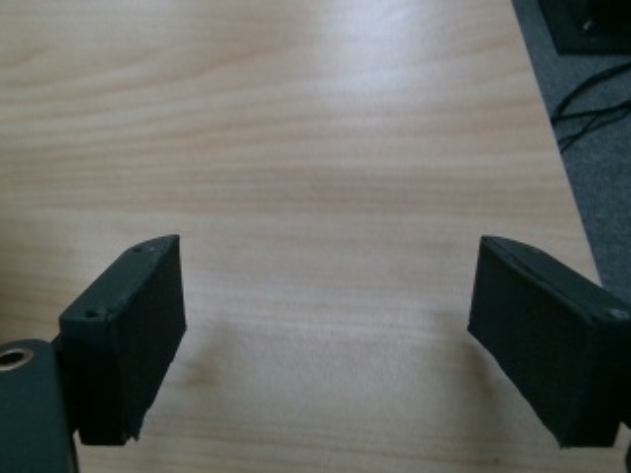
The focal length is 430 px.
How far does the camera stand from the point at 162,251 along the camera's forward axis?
8.2 centimetres

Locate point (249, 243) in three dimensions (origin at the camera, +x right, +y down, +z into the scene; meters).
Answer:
(-0.020, 0.002, 0.126)

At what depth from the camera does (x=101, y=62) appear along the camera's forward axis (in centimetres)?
17.2

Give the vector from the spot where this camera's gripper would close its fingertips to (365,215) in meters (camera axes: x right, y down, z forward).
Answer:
(0.012, -0.015, 0.018)

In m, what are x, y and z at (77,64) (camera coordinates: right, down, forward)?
(-0.099, -0.072, 0.172)

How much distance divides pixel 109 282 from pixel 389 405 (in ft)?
0.23

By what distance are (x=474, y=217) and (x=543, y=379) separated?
2.40 inches

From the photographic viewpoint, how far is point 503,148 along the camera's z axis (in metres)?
0.14

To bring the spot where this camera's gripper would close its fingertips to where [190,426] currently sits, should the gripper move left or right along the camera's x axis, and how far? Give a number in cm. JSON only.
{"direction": "left", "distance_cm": 3.3}

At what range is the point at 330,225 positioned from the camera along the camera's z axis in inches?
5.08

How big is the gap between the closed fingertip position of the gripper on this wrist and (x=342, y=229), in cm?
1.9

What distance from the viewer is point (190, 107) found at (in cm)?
15.6

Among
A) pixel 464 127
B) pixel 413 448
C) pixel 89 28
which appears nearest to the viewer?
pixel 413 448

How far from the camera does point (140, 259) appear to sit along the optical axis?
0.258 ft

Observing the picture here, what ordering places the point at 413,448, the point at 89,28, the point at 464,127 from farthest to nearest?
the point at 89,28, the point at 464,127, the point at 413,448

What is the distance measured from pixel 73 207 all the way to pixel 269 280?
0.231ft

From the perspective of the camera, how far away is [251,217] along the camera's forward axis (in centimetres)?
13.1

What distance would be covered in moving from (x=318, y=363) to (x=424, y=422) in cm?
2.8

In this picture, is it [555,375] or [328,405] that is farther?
[328,405]

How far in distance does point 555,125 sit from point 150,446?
1.12 meters

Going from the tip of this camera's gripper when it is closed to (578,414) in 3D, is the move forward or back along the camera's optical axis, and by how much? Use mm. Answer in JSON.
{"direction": "back", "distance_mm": 42}

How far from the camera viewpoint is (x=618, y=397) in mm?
70

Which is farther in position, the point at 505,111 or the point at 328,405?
the point at 505,111

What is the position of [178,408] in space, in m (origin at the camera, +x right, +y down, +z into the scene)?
(-0.034, 0.042, 0.103)

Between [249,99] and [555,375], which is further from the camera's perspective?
[249,99]

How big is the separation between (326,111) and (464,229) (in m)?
0.06

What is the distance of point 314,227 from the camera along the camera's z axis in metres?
0.13
